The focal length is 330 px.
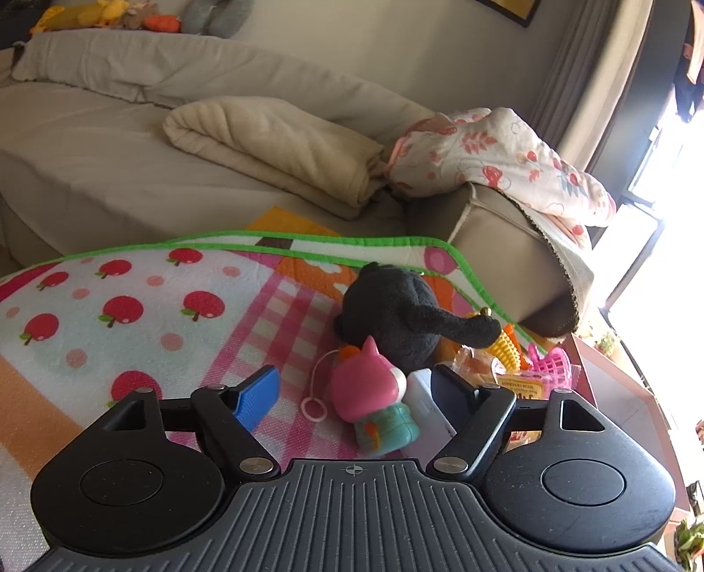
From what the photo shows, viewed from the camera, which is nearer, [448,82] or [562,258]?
[562,258]

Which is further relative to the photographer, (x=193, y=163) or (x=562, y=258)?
(x=193, y=163)

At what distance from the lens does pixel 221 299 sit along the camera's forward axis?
0.760 feet

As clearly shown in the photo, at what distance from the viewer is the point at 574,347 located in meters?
0.282

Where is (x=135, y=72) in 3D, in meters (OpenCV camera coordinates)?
(-0.811, -0.813, 0.820)

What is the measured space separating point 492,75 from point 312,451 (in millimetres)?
1263

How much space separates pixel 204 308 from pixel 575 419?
22.4 cm

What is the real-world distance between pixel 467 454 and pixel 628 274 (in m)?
2.992

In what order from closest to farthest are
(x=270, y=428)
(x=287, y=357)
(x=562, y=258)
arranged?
(x=270, y=428) < (x=287, y=357) < (x=562, y=258)

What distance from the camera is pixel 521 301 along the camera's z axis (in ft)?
1.389

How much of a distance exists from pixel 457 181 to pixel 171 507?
47.9cm

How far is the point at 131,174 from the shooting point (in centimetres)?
46.9

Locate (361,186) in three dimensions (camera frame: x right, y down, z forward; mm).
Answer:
(14, -178, 548)

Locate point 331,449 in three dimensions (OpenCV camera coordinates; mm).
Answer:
(-13, 95, 180)

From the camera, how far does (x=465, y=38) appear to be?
87.5cm

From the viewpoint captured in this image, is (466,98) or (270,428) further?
(466,98)

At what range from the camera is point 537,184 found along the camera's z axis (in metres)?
0.421

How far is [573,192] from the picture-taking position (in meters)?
0.419

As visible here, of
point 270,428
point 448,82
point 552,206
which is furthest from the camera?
point 448,82

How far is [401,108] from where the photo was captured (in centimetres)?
86.8

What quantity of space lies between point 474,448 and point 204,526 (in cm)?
5.9

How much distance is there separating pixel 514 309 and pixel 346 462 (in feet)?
1.430

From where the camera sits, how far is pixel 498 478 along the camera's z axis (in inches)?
2.11
